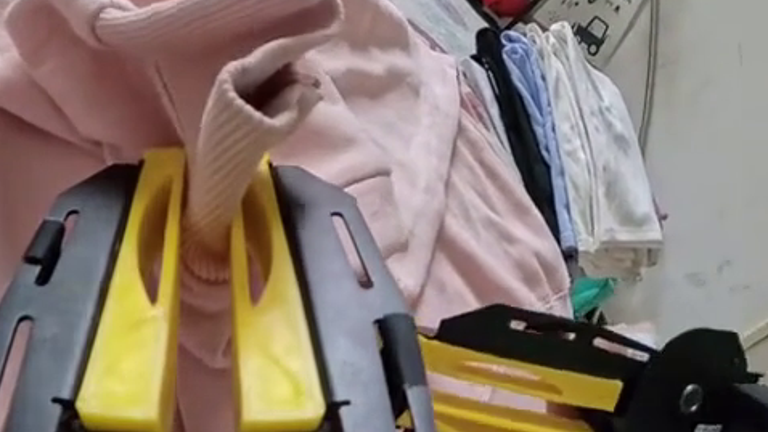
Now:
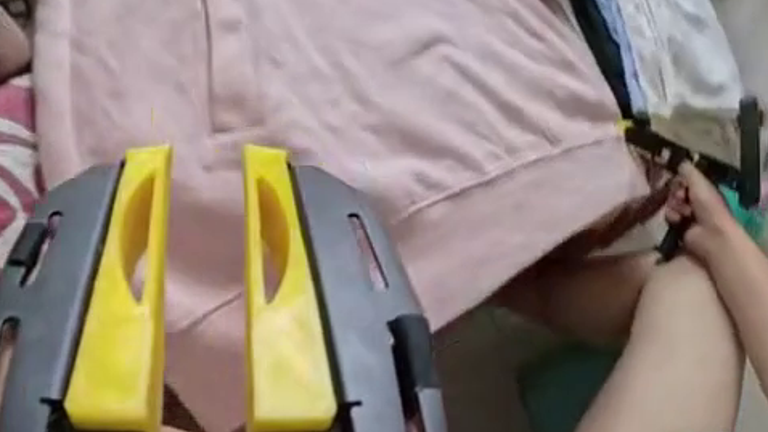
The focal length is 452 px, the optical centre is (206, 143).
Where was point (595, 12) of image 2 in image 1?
[527, 125]
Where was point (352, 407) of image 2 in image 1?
on the gripper
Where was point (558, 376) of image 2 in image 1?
out of view
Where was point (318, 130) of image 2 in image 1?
out of view
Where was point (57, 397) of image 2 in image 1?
on the gripper
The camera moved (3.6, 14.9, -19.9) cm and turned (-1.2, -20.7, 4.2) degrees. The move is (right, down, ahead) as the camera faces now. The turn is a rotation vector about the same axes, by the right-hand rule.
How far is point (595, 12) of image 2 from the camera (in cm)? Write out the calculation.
Match in image 1: (527, 125)
Lens distortion: too large to triangulate
Depth by eye ≈ 63.4 cm
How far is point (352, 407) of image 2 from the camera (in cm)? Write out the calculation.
Match in image 1: it moves with the camera, so can't triangulate
Depth by eye ≈ 6.2 cm
